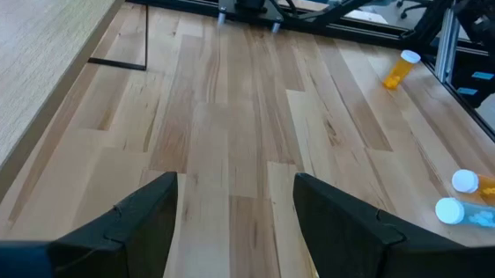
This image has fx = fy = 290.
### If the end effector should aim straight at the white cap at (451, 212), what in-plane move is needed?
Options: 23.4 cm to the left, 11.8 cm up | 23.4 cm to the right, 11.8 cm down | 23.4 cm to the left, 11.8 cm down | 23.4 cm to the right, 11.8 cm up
23.4 cm to the right, 11.8 cm down

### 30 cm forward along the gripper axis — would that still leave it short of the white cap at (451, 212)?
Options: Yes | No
No

